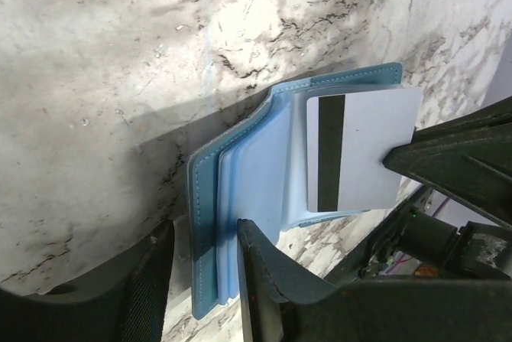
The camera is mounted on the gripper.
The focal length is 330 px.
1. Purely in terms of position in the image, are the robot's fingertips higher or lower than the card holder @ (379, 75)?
The robot's fingertips are lower in the image.
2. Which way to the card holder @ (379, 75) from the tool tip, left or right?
right
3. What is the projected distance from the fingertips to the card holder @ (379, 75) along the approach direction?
Roughly 7.9 cm ahead of the tips.
